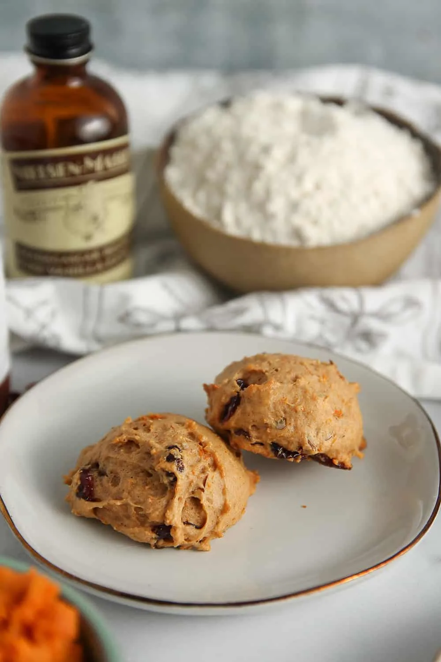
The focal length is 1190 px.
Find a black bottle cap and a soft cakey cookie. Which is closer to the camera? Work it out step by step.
Black bottle cap: pixel (59, 36), depth ~ 48.2 cm
Soft cakey cookie: pixel (162, 483), depth ~ 38.5 cm
Depths: 38.5 < 48.2
Closer to the camera: soft cakey cookie
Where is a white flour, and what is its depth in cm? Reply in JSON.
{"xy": [296, 169], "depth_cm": 52.4}
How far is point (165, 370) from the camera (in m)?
0.470
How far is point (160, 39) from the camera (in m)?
0.643
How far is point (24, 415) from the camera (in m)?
0.432
